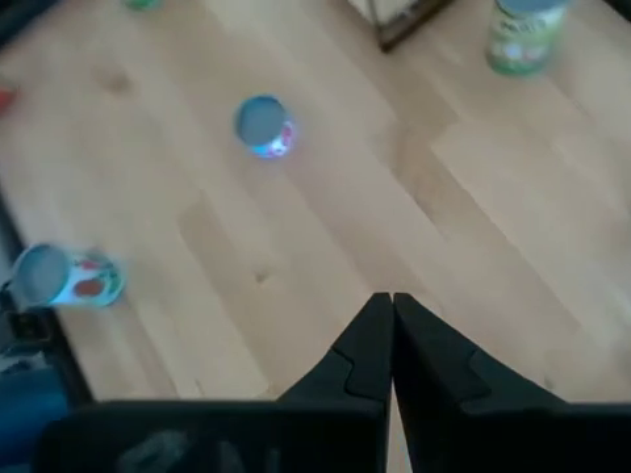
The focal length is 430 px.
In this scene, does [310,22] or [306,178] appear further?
[310,22]

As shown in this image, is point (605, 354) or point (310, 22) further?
point (310, 22)

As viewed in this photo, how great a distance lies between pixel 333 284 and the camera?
44.7 centimetres

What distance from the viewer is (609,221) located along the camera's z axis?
371 mm

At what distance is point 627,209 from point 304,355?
0.345 meters

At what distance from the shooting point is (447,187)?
42.6cm

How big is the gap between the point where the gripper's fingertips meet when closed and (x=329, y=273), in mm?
343

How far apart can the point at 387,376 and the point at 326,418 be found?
30 mm

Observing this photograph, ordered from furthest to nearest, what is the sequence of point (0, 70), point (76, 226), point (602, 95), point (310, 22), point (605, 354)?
point (0, 70)
point (76, 226)
point (310, 22)
point (602, 95)
point (605, 354)

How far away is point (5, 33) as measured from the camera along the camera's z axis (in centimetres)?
66.9

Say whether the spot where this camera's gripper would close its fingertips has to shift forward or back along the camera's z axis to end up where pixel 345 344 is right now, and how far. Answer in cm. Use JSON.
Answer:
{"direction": "back", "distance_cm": 3.5}

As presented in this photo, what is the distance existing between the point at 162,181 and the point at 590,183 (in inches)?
18.85

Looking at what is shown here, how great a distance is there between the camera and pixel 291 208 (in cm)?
47.8

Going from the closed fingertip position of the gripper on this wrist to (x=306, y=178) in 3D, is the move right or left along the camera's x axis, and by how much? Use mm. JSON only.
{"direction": "left", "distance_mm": 29}

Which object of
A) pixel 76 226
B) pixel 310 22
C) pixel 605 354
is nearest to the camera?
pixel 605 354

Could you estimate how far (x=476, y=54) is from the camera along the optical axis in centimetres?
44.1

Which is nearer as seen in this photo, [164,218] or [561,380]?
[561,380]

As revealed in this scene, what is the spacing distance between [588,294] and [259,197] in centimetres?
35.2

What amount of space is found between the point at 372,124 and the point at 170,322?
32.1 centimetres

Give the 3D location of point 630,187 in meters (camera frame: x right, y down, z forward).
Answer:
(0.296, -0.046, 0.370)

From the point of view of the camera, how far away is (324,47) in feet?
1.648

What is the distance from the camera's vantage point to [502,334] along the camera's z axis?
1.263 feet

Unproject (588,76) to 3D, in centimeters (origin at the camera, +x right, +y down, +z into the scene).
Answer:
(27.4, -16.1, 39.9)

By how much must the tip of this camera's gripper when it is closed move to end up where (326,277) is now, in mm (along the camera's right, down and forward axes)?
(-8, 26, 343)

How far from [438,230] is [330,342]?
0.520ft

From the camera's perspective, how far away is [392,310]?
86mm

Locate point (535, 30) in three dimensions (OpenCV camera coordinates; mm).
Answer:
(197, -184, 359)
